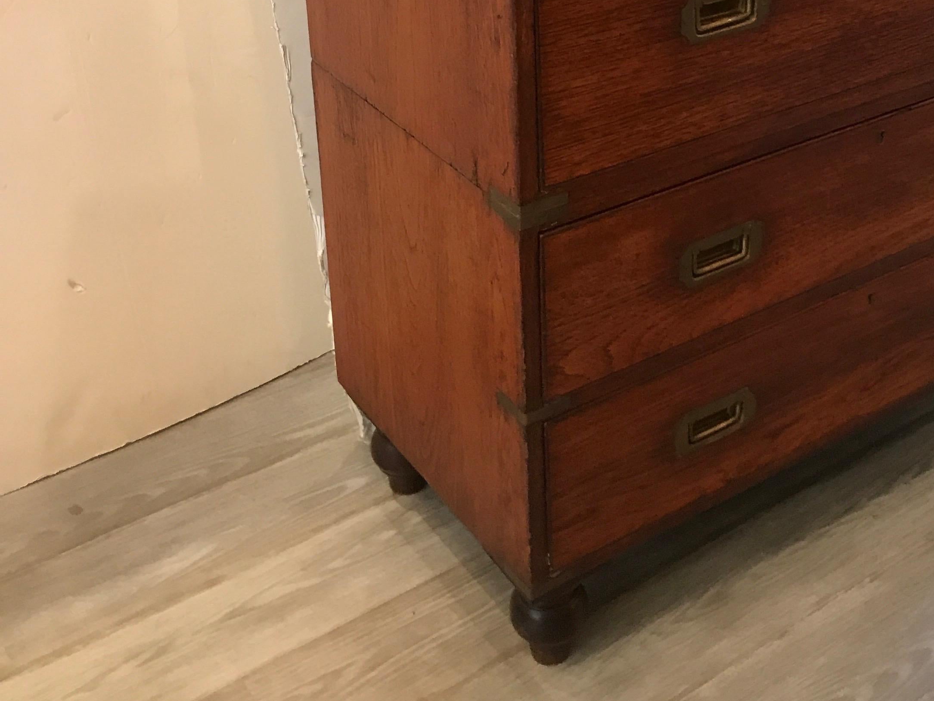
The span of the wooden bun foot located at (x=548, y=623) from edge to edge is 0.09 m.
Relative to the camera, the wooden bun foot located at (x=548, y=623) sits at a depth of 2.61 m.
